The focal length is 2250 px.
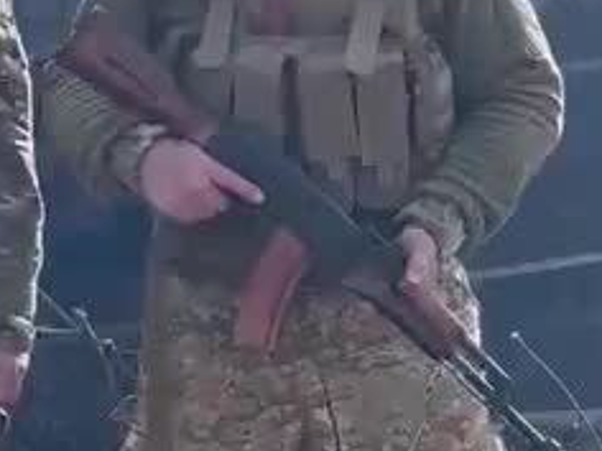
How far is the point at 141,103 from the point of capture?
339 cm

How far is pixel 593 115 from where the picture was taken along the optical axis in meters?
7.19

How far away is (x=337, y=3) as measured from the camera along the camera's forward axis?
3.42m

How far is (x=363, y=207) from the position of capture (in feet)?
11.3

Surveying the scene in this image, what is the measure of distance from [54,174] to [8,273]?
236 cm

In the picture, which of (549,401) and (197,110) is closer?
(197,110)

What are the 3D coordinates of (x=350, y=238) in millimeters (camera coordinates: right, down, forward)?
(73, 19, 3323)

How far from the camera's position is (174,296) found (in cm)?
348

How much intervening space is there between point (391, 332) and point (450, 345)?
0.13m

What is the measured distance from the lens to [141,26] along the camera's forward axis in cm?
348

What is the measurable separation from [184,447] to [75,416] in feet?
8.07

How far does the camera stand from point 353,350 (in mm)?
3437

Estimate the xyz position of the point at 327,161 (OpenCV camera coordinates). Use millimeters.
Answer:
(41, -97, 3427)

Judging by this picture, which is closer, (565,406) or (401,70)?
(401,70)

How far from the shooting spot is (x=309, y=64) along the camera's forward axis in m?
3.39

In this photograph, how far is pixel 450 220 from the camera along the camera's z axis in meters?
3.40

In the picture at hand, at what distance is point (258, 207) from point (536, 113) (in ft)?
1.55

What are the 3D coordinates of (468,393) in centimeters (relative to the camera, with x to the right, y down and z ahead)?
(26, 26, 347)

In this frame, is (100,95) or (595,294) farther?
(595,294)

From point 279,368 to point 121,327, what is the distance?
106 inches

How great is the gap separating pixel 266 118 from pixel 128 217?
2.82 m
